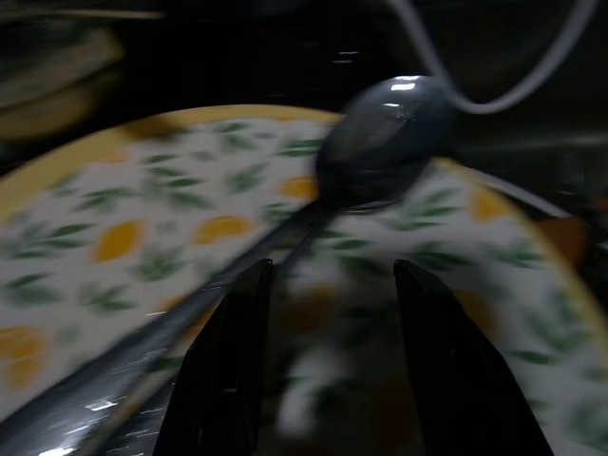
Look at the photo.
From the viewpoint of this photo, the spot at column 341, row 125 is 0.142 m away.
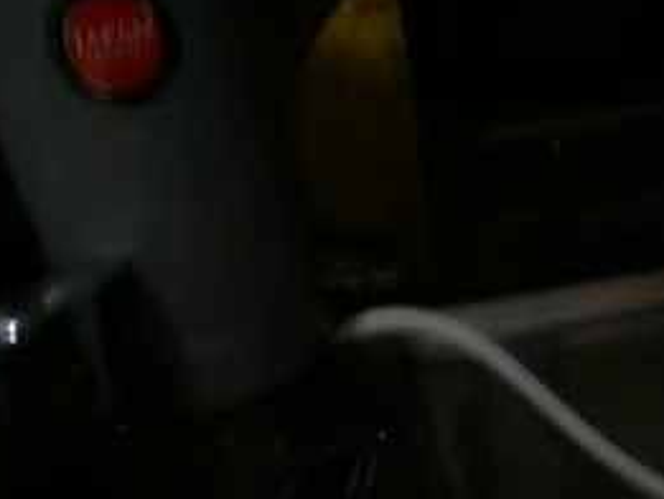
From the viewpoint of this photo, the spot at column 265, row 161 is 0.444 m away.
